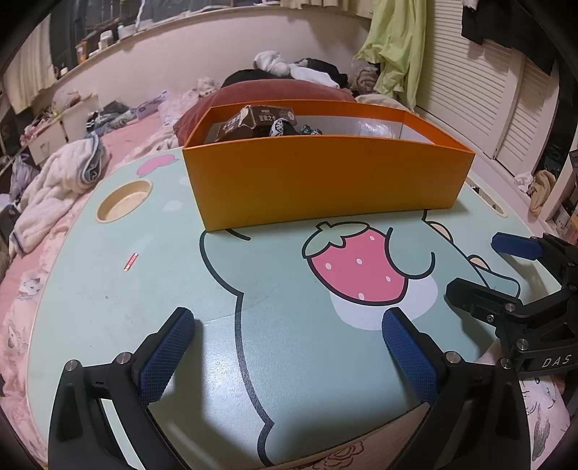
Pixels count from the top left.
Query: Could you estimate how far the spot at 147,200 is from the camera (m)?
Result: Approx. 0.192 m
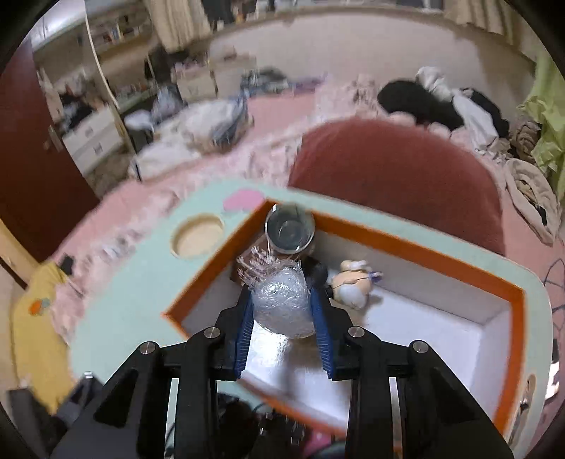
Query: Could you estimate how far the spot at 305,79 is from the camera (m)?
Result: Approx. 1.096 m
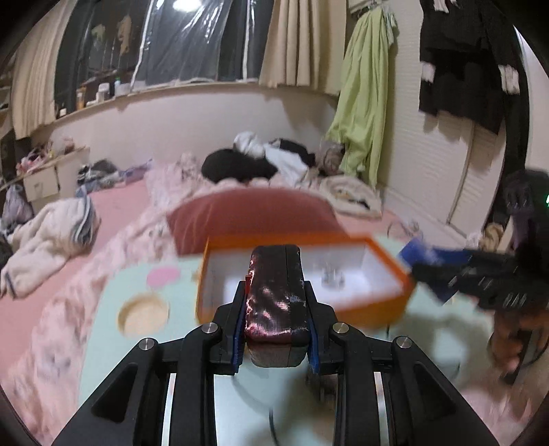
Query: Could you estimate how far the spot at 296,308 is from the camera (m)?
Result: Approx. 0.079 m
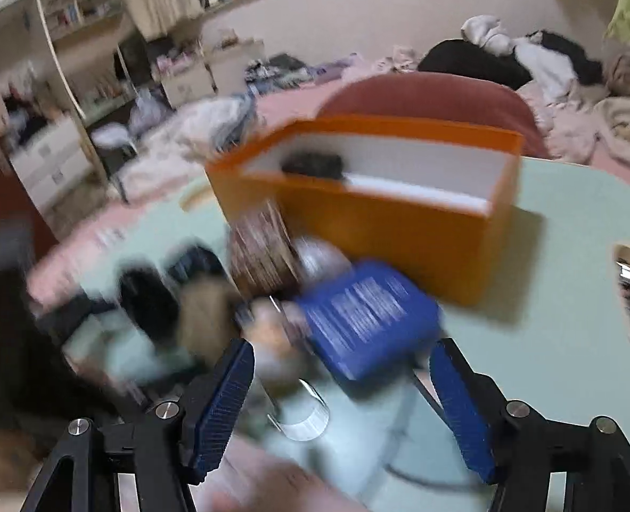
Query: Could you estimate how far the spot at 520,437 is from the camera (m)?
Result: Approx. 0.056 m
